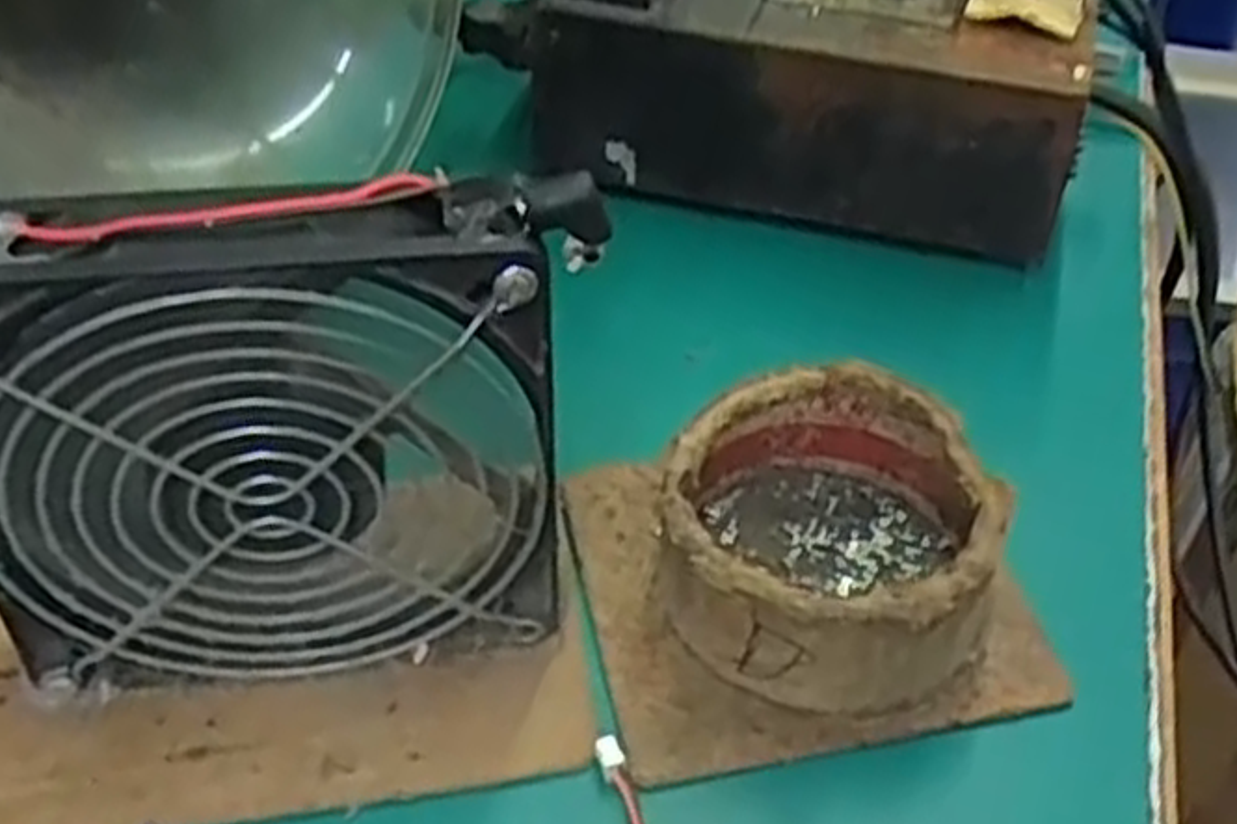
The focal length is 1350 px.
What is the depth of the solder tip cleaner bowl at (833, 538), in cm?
33.7
